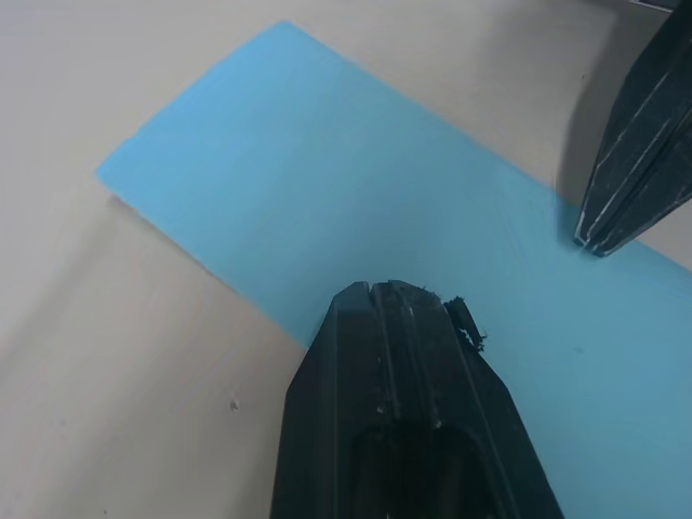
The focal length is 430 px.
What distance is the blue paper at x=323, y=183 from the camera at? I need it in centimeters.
11.1 cm
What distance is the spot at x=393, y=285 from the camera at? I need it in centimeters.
8.2 cm
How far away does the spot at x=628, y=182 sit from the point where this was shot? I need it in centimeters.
9.0 cm
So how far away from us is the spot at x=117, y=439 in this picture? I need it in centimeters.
9.5 cm
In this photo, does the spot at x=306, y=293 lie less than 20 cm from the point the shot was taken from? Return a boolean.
True
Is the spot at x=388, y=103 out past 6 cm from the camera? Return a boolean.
True
